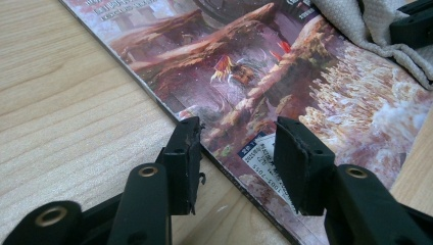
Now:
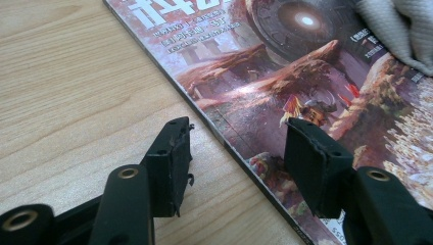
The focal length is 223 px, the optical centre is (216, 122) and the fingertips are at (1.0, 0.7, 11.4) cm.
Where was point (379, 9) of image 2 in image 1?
out of view
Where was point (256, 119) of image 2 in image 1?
[188, 77]
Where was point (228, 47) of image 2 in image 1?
[163, 13]
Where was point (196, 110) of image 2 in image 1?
[131, 74]
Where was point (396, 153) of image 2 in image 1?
[318, 99]
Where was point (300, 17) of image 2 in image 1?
out of view
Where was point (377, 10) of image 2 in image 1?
out of view
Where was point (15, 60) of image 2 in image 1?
out of view
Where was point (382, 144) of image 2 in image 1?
[306, 92]
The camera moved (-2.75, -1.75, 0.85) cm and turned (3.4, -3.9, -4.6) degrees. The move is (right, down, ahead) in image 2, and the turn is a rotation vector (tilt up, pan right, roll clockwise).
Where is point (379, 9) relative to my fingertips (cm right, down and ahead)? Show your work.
In image 1: out of view, so can't triangulate
Estimated depth ~ 16.7 cm
Right of the camera ~ 12.4 cm
Down from the camera ~ -8.6 cm
Offset = (right, down, depth) - fingertips = (12.4, -8.6, 16.7) - (1.0, 0.7, 11.4) = (11.4, -9.3, 5.3) cm
Would closing now pinch that exact spot? no
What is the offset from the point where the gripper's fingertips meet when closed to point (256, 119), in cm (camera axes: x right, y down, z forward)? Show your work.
In image 1: (188, 77)
Lens distortion: small
Corrected for the turn = (188, 77) rotated by (-3.4, 3.9, 4.6) degrees = (207, 89)
Disparity in x = 207 - 256 = -49 px
Pixels from centre = 207 - 216 = -9 px
Depth = (focal length * move right - pixels from centre * move ahead) / disparity = (223 * (-2.75) - (-9) * 0.85) / (-49) = (-613.25 - (-7.65)) / (-49) = -605.6 / (-49) = 12.4 cm
Right of the camera = (x - centre x) * depth / focal length = (256 - 216) * 12.4 / 223 = 2.2 cm
Down from the camera = (y - centre y) * depth / focal length = (119 - 122) * 12.4 / 223 = -0.2 cm
Offset = (right, down, depth) - fingertips = (2.2, -0.2, 12.4) - (1.0, 0.7, 11.4) = (1.2, -0.9, 1.0) cm
Would closing now pinch that exact spot? maybe
